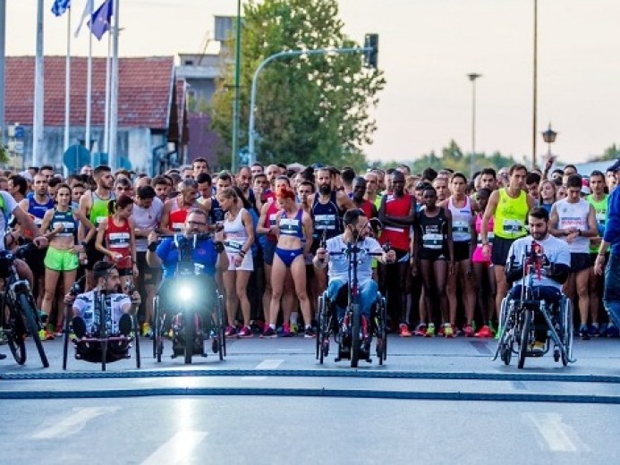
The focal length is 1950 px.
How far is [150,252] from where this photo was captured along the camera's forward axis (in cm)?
2417

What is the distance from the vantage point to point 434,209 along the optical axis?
966 inches

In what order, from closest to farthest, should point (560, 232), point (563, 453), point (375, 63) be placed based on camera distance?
point (563, 453) → point (560, 232) → point (375, 63)

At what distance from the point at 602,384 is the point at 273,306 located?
799cm

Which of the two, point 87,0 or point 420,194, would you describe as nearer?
point 420,194

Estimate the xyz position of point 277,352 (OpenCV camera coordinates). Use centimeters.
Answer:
(-35, 132, 2141)

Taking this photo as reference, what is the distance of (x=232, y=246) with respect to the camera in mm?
24655

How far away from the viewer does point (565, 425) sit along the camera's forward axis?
1374 centimetres

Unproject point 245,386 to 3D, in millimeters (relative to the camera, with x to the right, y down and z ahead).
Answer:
(-534, 1279, 16230)

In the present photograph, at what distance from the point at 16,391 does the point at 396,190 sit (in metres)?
9.68

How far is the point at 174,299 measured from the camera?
19.4 metres

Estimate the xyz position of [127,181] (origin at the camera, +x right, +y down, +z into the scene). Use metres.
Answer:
(-2.26, -0.63, 24.34)

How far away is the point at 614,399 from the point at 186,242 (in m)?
5.45

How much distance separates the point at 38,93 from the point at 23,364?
99.7 feet

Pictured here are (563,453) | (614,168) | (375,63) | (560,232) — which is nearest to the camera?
(563,453)

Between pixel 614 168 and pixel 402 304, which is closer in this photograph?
pixel 614 168

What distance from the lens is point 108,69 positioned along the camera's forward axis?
61.9 meters

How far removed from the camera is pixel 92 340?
61.8 ft

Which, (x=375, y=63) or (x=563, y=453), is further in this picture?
(x=375, y=63)

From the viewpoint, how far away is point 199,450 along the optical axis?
11864 millimetres

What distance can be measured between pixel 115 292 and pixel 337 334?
2.21 metres

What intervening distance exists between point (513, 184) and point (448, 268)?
156 cm

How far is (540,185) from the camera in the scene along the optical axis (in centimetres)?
2517
